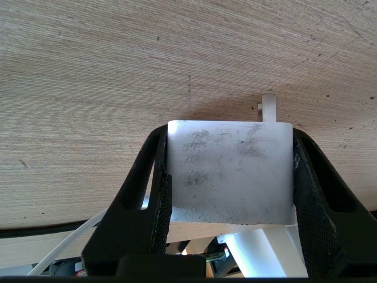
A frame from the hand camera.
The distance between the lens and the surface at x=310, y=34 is 10.2cm.
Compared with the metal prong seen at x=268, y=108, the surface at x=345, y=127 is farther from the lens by 5.5cm.
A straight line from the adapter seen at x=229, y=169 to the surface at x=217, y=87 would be 3.8cm long.
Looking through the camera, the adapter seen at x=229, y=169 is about 11.2cm away.
